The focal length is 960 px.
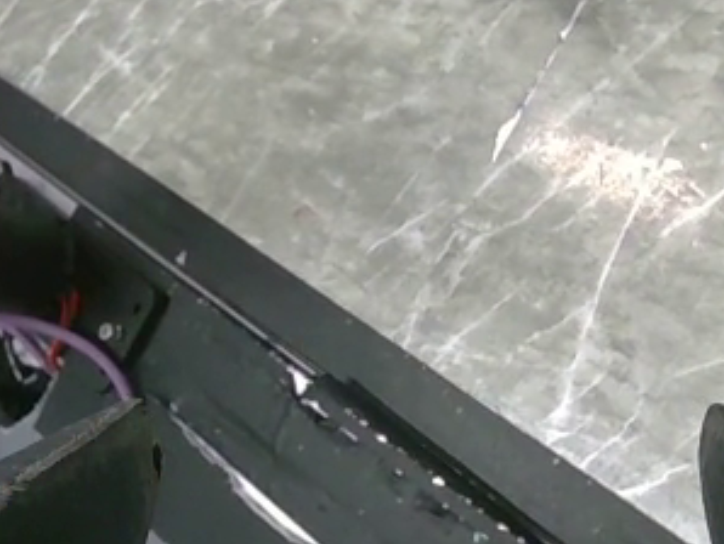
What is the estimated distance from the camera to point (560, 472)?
40.2 cm

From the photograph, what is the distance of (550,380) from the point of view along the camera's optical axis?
41.5 cm

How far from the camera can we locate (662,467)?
1.231 feet

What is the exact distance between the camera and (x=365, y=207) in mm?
501

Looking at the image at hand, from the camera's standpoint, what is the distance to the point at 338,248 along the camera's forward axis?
50.4 cm

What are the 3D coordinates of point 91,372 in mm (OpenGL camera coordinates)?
(-159, -60, -579)

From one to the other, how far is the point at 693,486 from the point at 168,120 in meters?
0.394

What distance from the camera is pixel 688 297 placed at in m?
0.387

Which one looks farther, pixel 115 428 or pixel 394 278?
pixel 394 278

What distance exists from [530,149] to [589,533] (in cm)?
18.0

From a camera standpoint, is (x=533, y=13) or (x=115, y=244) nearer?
(x=533, y=13)

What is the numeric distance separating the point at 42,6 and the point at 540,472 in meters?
0.527

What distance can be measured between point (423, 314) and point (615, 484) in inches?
5.00

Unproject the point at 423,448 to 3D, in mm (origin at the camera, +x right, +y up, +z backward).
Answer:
(29, -83, -447)

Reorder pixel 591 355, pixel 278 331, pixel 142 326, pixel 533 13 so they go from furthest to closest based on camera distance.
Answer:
1. pixel 142 326
2. pixel 278 331
3. pixel 533 13
4. pixel 591 355

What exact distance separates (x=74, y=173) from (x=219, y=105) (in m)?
0.131

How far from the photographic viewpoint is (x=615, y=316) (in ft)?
1.325

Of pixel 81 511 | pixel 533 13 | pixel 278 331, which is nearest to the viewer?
pixel 81 511

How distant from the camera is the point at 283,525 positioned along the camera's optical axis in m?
0.472

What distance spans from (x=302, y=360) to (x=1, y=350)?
0.239 meters

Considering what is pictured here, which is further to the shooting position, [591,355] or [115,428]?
[591,355]

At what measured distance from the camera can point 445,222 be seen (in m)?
0.469

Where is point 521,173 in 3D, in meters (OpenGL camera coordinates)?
(0.076, 0.047, -0.451)
